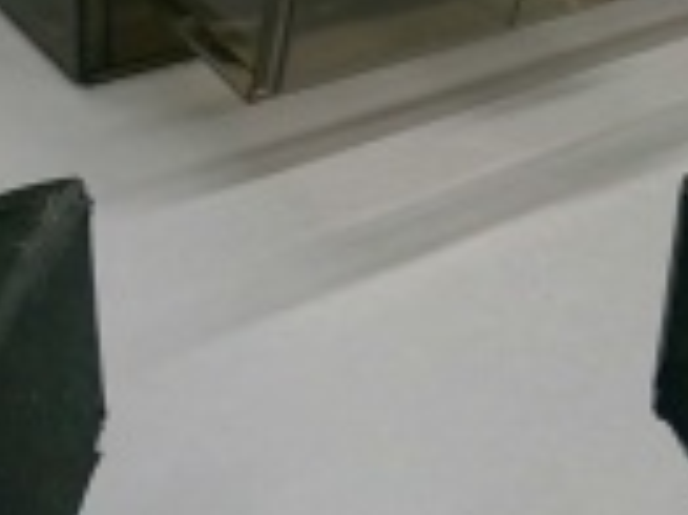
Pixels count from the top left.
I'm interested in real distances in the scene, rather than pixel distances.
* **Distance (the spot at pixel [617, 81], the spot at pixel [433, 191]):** 0.093 metres
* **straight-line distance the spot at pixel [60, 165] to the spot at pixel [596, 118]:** 0.152 metres
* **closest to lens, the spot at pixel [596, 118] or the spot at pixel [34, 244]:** The spot at pixel [34, 244]
